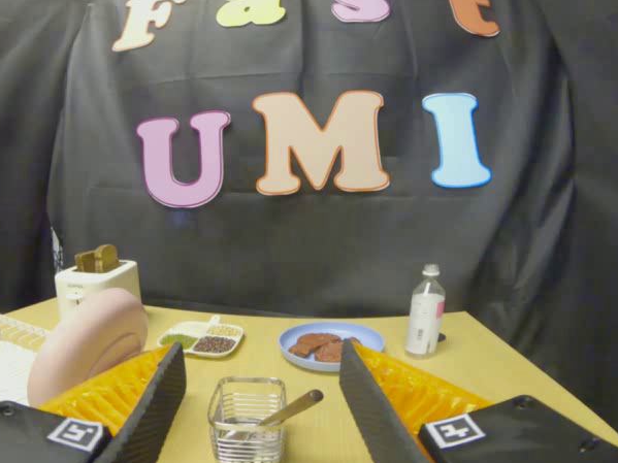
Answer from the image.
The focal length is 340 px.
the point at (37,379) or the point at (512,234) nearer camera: The point at (37,379).
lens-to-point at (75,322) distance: 22.1 centimetres.
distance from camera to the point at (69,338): 20.7 centimetres.
